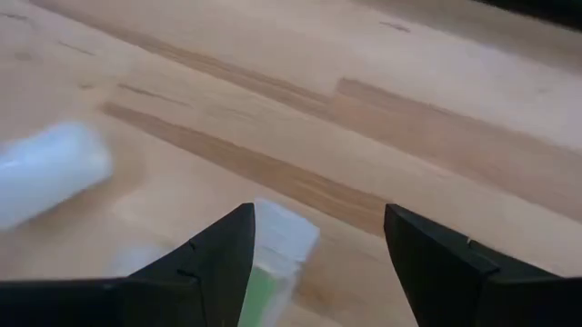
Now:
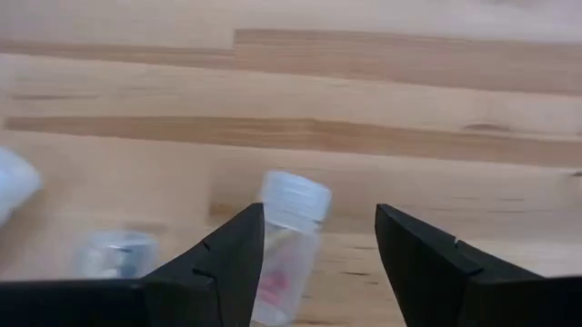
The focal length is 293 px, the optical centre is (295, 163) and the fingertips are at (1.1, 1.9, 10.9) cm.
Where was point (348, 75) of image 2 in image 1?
[450, 166]
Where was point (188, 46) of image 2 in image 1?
[288, 82]
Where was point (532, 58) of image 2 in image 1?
out of view
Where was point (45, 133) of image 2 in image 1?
[131, 125]
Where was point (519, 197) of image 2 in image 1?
out of view
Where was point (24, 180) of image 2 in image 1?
[97, 164]
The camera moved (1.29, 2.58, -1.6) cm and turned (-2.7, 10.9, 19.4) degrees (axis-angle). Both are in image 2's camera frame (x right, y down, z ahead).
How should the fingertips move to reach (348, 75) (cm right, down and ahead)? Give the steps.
Same point in image 1: (450, 166)
Lens distortion: small
With the camera's turn undone = (450, 166) rotated by (2.7, -10.9, -19.4) degrees = (377, 114)
Shift in y = 114 − 75 = 39 px
Pixels from centre = 114 − 163 = -49 px
Depth = (focal length × move down − pixels from centre × move ahead) ÷ shift = (293 × 2.58 − (-49) × (-1.6)) ÷ 39 = (755.94 − 78.4) ÷ 39 = 677.54 ÷ 39 = 17.4 cm
Right of the camera = (x − centre x) × depth ÷ focal length = (348 − 295) × 17.4 ÷ 293 = 3.1 cm
Down from the camera = (y − centre y) × depth ÷ focal length = (75 − 163) × 17.4 ÷ 293 = -5.2 cm
Offset = (right, down, depth) − fingertips = (3.1, -5.2, 17.4) − (1.1, 1.9, 10.9) = (2.0, -7.1, 6.5) cm
Would the fingertips close on that exact spot? no
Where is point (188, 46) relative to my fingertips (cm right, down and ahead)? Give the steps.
Same point in image 1: (288, 82)
Lens distortion: small
With the camera's turn undone = (288, 82) rotated by (2.7, -10.9, -19.4) degrees = (201, 81)
Shift in y = 81 − 46 = 35 px
Pixels from centre = 81 − 163 = -82 px
Depth = (focal length × move down − pixels from centre × move ahead) ÷ shift = (293 × 2.58 − (-82) × (-1.6)) ÷ 35 = (755.94 − 131.2) ÷ 35 = 624.74 ÷ 35 = 17.8 cm
Right of the camera = (x − centre x) × depth ÷ focal length = (188 − 295) × 17.8 ÷ 293 = -6.5 cm
Down from the camera = (y − centre y) × depth ÷ focal length = (46 − 163) × 17.8 ÷ 293 = -7.1 cm
Offset = (right, down, depth) − fingertips = (-6.5, -7.1, 17.8) − (1.1, 1.9, 10.9) = (-7.6, -9.0, 6.9) cm
Would the fingertips close on that exact spot? no
